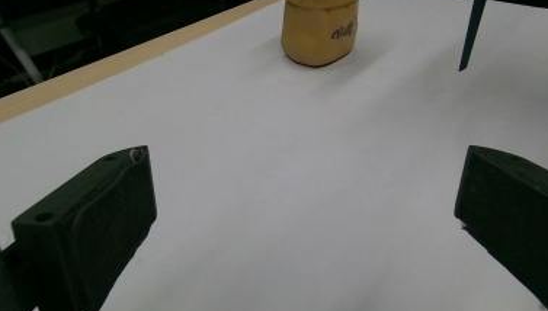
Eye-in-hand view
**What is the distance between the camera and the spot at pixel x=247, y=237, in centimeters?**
19.3

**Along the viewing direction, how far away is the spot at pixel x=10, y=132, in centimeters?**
28.9

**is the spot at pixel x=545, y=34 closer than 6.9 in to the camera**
no

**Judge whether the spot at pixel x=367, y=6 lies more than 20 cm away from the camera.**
yes

